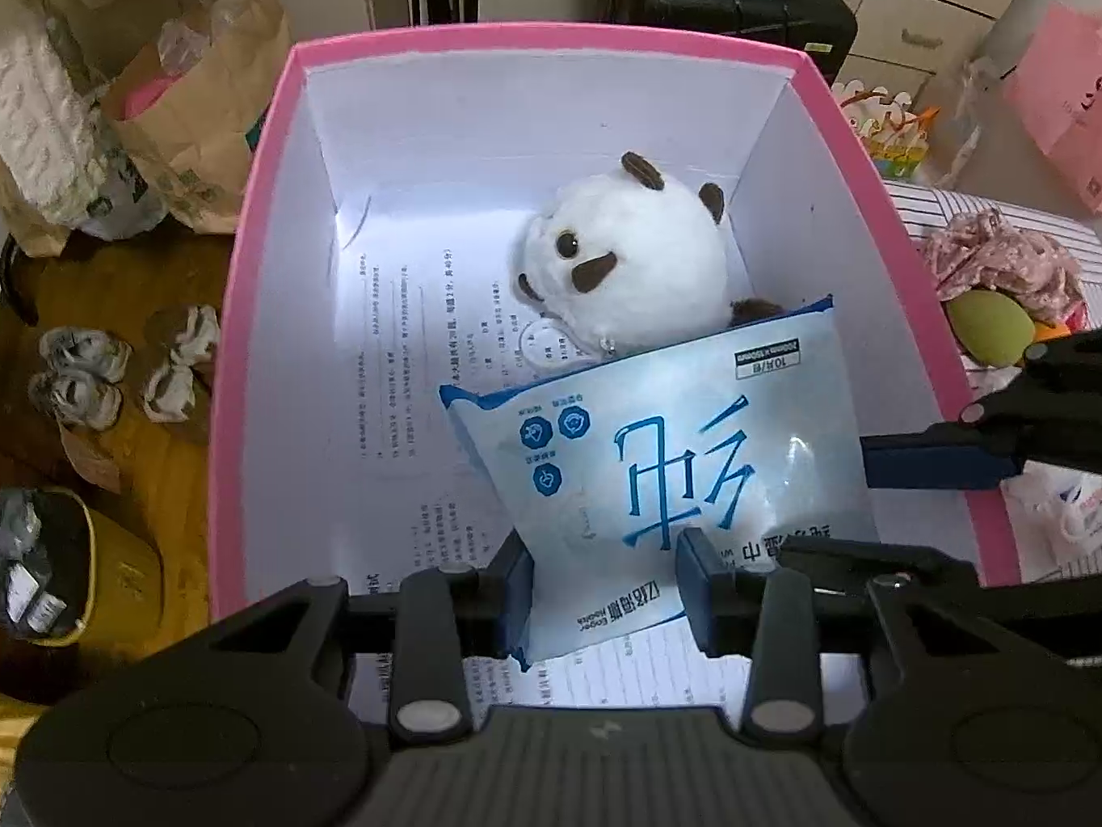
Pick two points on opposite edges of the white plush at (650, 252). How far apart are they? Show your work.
Actual span: about 7.8 cm
Edges: (521, 263), (724, 246)
Apparent span = sqrt((724 - 521)^2 + (263 - 246)^2) = 204 px
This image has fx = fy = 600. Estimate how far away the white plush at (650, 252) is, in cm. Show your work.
Distance = focal length * actual span / apparent span = 600 * 7.8 / 204 = 22.9 cm
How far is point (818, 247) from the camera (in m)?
0.219
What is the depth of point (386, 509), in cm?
21.5
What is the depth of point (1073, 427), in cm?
10.7
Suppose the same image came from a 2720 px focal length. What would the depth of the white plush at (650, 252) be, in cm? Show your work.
Distance = focal length * actual span / apparent span = 2720 * 7.8 / 204 = 104.0 cm
